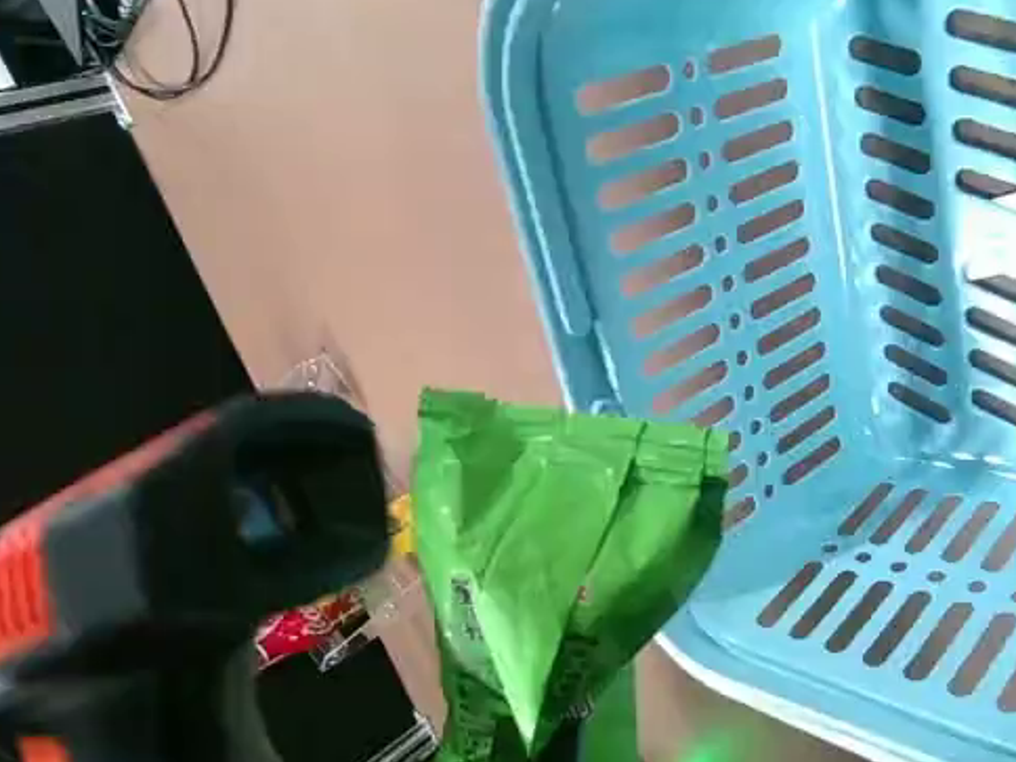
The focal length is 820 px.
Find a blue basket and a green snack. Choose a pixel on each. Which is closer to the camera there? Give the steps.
Blue basket: at (882, 221), depth: about 40.6 cm
Green snack: at (565, 525), depth: about 13.8 cm
Comparison: 13.8 < 40.6
Closer to the camera: green snack
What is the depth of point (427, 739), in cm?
153.2
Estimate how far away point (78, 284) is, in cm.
113.3
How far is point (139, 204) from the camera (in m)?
1.169
